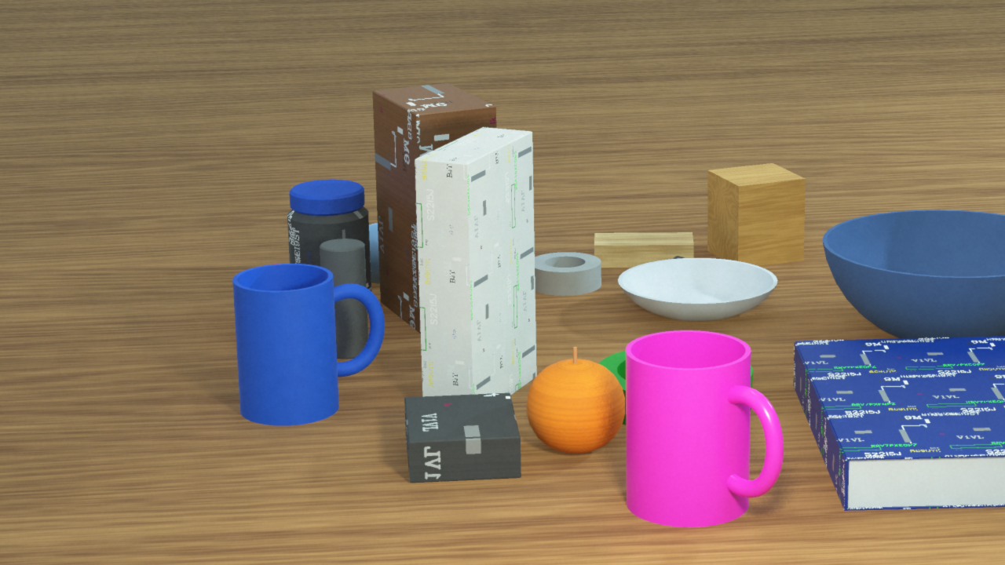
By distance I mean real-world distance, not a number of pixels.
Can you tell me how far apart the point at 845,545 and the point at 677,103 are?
1189 millimetres

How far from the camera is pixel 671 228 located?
6.222ft

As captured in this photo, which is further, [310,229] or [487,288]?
[310,229]

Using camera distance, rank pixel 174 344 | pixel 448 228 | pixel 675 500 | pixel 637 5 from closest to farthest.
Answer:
pixel 675 500 < pixel 448 228 < pixel 174 344 < pixel 637 5

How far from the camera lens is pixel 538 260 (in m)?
1.744

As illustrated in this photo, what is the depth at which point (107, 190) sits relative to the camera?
2.068 meters

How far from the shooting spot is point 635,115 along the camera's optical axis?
2.328m

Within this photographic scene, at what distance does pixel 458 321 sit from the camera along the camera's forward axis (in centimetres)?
143.2

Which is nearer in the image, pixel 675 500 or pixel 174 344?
pixel 675 500

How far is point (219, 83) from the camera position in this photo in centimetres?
253.8

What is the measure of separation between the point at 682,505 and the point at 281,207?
2.646 ft

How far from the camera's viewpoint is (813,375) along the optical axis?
4.679 ft

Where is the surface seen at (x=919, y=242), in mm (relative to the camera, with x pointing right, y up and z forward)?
(317, 30, 1677)

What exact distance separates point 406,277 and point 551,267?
5.40 inches

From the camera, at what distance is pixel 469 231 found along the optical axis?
1412 mm

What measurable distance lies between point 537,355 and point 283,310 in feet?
0.743

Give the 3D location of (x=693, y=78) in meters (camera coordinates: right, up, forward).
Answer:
(0.217, 0.232, 2.511)
